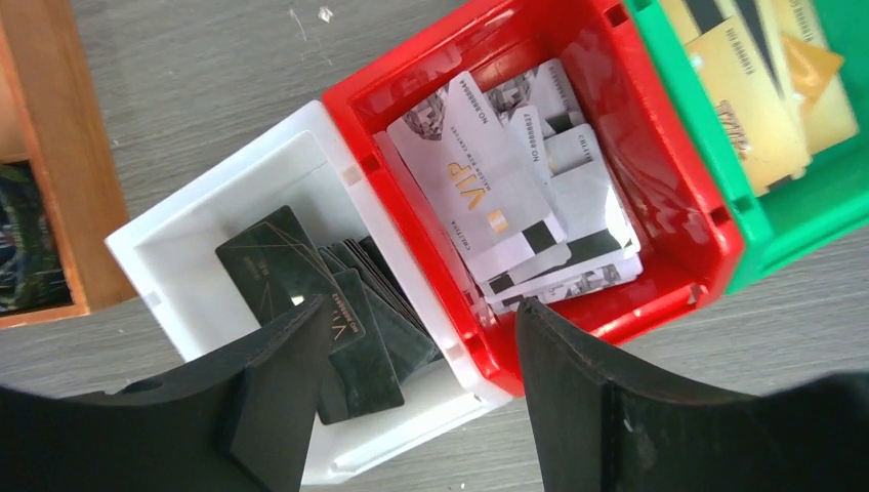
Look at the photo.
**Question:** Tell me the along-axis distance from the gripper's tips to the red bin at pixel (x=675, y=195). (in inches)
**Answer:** 2.2 in.

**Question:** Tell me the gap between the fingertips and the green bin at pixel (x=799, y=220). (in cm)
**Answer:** 19.0 cm.

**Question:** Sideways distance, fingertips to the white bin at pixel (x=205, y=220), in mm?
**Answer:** Left: 110 mm.

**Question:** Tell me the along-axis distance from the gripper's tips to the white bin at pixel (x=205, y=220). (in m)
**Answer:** 0.073 m.

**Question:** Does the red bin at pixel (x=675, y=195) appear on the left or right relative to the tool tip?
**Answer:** Right.

